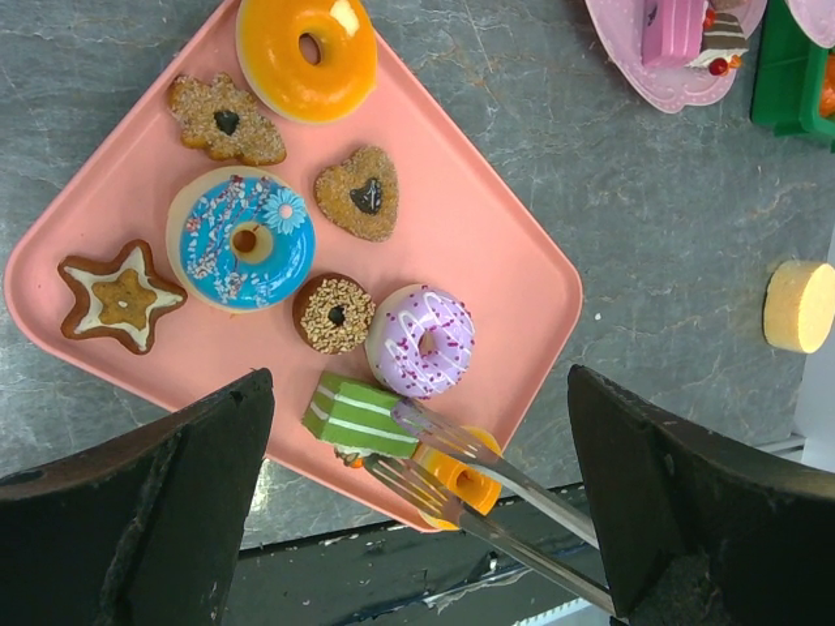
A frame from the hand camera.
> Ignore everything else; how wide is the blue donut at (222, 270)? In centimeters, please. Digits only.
6.1
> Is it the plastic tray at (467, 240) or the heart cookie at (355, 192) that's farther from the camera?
plastic tray
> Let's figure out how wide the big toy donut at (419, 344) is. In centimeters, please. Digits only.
6.3
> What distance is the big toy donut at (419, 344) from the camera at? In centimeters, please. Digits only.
31.9
